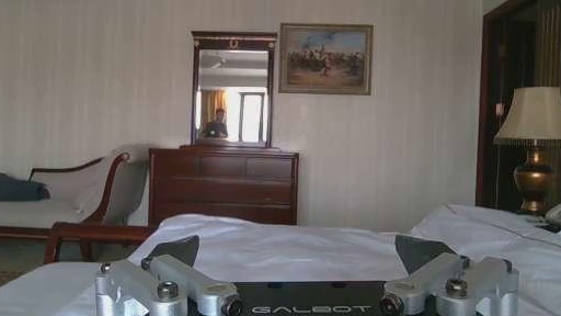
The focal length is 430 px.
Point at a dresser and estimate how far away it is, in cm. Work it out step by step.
Location: (247, 183)
Opposite edges: (150, 185), (296, 185)
Apparent size = 296 - 150 = 146 px
Physical size ≈ 109.0 cm
Depth = focal length * physical size / apparent size = 430 * 109.0 / 146 = 321.0 cm
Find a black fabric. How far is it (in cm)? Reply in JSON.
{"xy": [3, 188], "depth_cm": 337.7}
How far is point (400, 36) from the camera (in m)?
3.616
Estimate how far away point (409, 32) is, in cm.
361.3
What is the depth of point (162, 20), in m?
3.675
